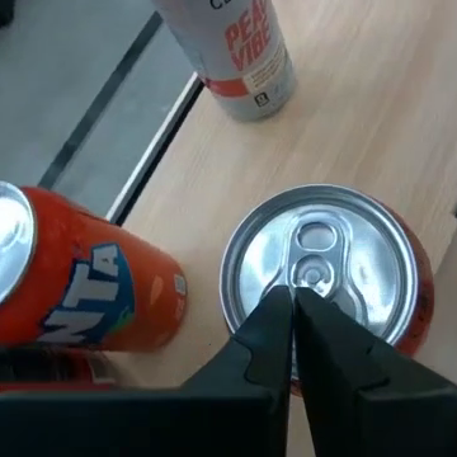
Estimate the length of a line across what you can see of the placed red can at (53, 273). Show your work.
True span: about 5.8 cm
Edge pixels: (42, 342), (66, 199)
Span in the image = sqrt((66 - 42)^2 + (342 - 199)^2) = 145 px
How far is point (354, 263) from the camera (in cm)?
11.2
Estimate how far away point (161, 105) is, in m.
1.48
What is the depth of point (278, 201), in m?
0.12
